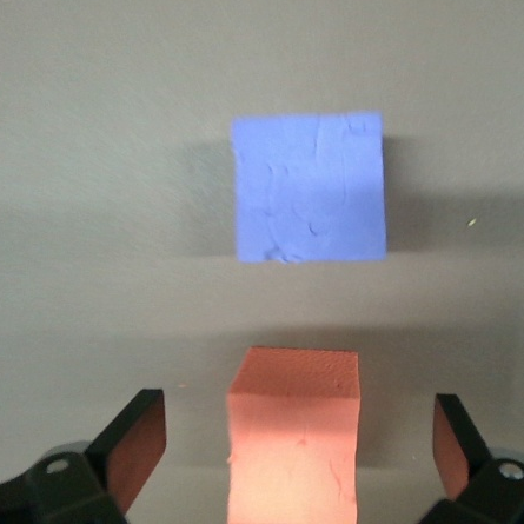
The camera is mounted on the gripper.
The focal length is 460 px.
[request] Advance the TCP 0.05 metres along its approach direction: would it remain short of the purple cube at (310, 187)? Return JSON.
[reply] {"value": false}
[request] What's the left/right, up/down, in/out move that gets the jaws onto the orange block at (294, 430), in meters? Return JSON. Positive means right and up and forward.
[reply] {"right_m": -0.004, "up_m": -0.018, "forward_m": 0.027}
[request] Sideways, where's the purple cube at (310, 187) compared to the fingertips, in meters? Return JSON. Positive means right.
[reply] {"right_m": 0.003}
